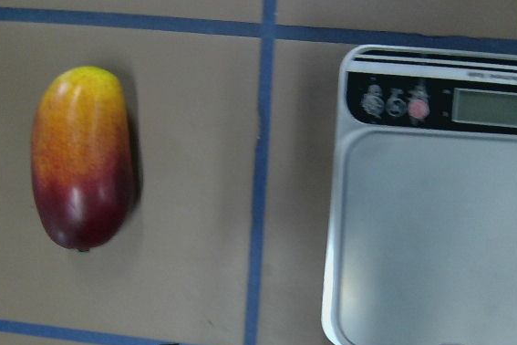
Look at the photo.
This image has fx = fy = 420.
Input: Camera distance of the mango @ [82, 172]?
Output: ~0.267 meters
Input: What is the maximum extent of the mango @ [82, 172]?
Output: ~0.119 meters
